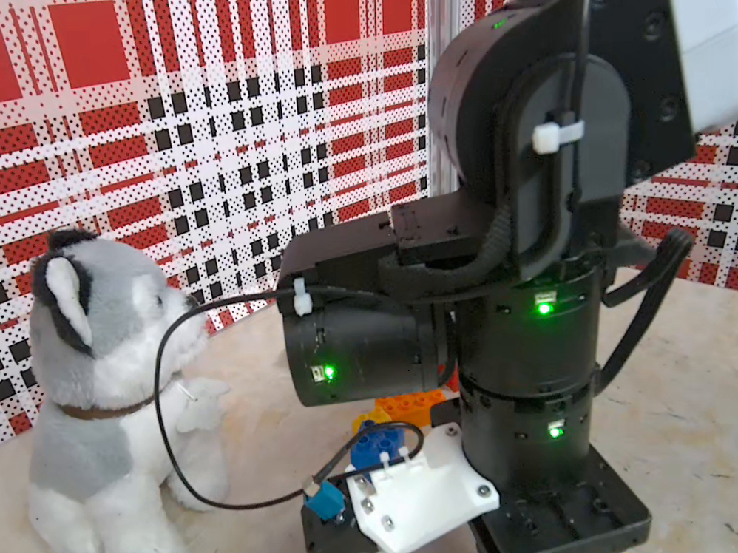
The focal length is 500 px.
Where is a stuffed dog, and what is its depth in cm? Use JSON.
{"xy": [108, 306], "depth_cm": 30.9}
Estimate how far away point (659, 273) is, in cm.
18.2
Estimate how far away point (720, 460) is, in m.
0.397
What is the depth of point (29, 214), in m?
0.524
